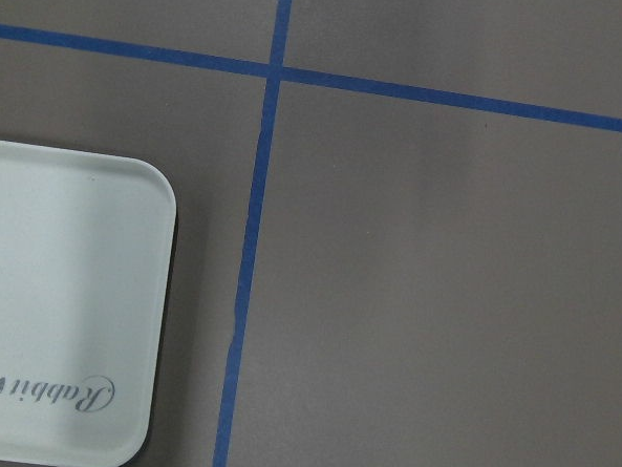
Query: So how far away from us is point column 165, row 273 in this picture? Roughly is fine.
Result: 36 cm.
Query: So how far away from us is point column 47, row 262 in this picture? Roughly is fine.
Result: 36 cm.
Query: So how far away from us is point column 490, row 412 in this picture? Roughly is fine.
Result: 37 cm.
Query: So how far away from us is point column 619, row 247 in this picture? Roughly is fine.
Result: 37 cm.
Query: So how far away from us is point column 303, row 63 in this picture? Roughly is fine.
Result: 36 cm.
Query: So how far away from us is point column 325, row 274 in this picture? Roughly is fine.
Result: 37 cm.
